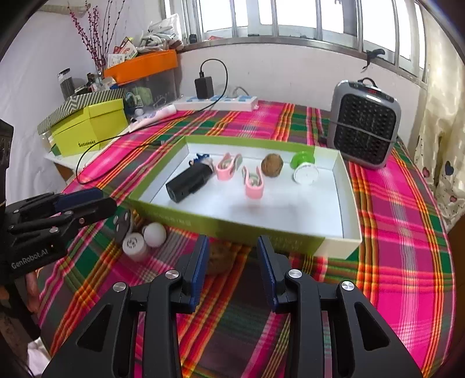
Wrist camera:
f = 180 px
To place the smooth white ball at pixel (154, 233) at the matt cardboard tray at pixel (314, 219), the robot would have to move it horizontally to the right in the image.
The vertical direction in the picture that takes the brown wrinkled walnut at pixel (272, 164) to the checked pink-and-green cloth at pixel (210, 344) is down.
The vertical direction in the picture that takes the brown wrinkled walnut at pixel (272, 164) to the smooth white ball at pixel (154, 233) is down.
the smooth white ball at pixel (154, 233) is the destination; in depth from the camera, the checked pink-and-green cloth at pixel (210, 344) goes farther
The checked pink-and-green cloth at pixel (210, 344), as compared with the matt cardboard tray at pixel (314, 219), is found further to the left in the image.
